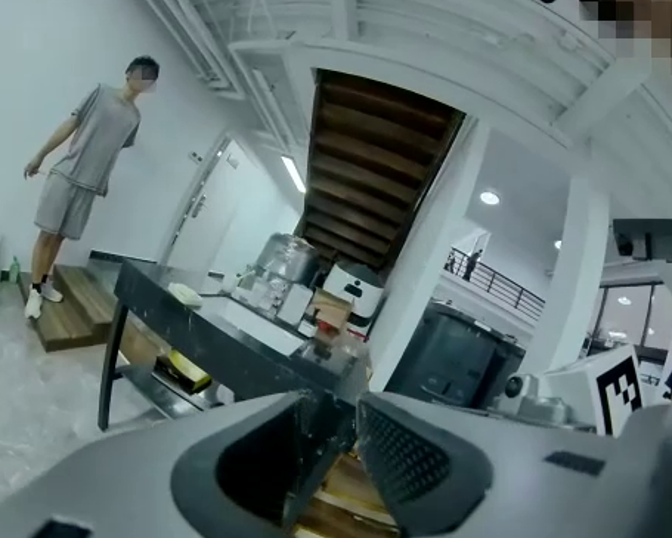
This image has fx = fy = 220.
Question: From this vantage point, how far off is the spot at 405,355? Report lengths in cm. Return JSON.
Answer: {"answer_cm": 138.9}

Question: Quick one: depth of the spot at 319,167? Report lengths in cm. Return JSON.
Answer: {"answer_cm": 239.6}

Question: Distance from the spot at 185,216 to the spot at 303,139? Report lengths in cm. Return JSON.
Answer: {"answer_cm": 190.1}

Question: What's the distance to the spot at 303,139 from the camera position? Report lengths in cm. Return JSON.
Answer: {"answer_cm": 286.0}

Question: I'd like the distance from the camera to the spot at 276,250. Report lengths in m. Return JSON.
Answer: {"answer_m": 2.126}

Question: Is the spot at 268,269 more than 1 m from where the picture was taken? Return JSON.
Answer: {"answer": true}

